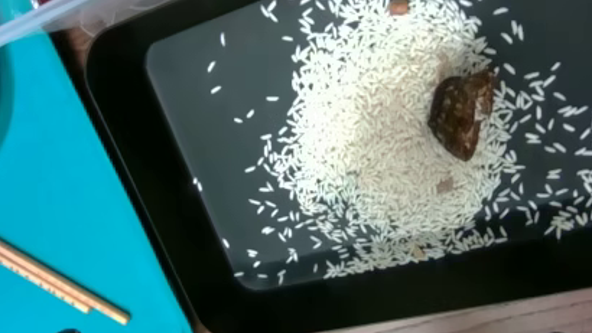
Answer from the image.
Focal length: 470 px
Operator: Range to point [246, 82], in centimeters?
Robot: 26.0 cm, roughly.
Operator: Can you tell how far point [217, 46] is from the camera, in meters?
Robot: Its depth is about 0.257 m.
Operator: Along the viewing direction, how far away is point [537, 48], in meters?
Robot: Roughly 0.222 m from the viewpoint.
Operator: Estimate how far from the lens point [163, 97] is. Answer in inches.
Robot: 10.8 in or so.
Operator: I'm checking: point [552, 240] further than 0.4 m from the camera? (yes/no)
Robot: no
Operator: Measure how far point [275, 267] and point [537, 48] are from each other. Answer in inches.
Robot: That's roughly 7.6 in.
